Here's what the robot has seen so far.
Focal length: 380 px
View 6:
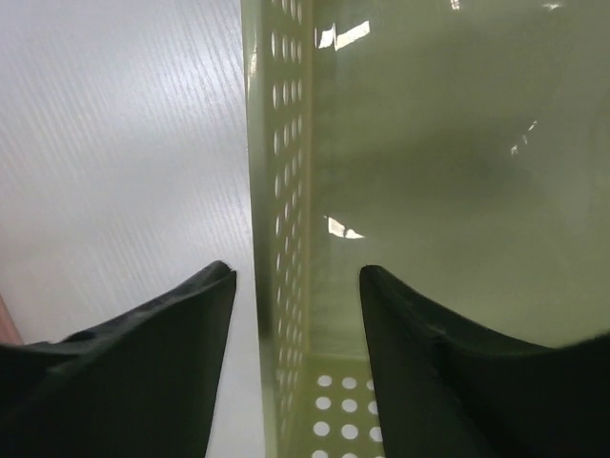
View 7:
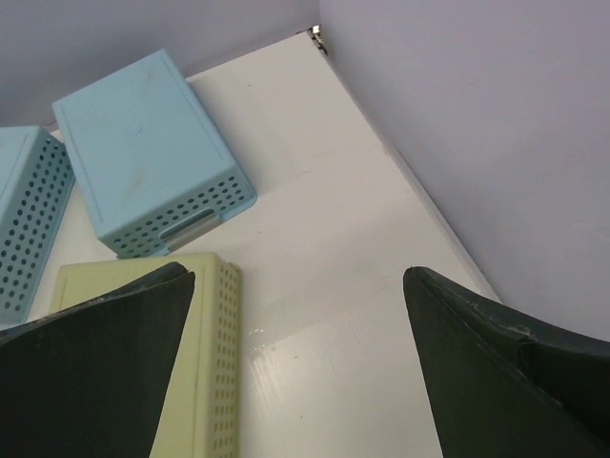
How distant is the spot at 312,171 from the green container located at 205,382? Roughly 12.3 inches in a straight line.
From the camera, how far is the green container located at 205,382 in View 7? I'd say 13.8 inches.
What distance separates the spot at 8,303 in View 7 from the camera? About 18.0 inches from the camera.
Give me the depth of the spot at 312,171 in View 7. Close to 21.2 inches.
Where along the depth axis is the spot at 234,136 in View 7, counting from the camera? It's about 23.0 inches away.
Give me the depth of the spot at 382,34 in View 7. It's about 20.7 inches away.
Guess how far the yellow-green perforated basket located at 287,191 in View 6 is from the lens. The camera is 5.6 inches from the yellow-green perforated basket located at 287,191 in View 6.
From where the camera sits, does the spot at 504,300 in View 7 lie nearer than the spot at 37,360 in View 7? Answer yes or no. no
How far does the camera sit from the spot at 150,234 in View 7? I'd estimate 18.2 inches.
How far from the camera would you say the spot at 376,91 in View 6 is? It's 6.6 inches away.
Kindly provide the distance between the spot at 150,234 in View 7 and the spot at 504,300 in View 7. I'd say 17.7 inches.
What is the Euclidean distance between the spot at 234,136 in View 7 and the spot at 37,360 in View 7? Estimated: 21.6 inches.
